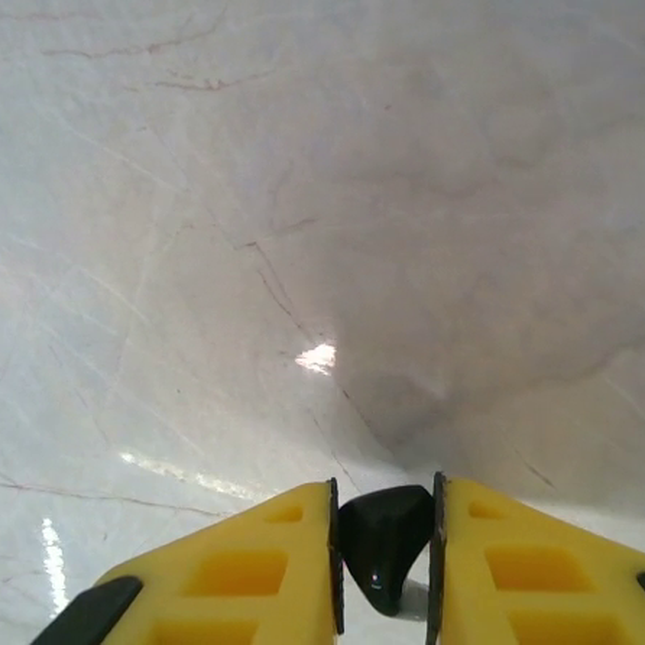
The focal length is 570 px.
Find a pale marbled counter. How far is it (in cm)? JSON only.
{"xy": [356, 169], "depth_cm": 8.0}
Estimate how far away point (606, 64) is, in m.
0.068
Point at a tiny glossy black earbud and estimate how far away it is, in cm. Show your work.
Pixel: (383, 537)
Endpoints: (357, 585), (401, 486)
Size in the image = √((401 - 357)² + (585 - 486)²) = 108 px
Real size ≈ 1.6 cm
Depth = focal length · real size / size in the image = 570 · 1.6 / 108 = 8.4 cm
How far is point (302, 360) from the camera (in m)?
0.096
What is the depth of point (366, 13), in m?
0.072
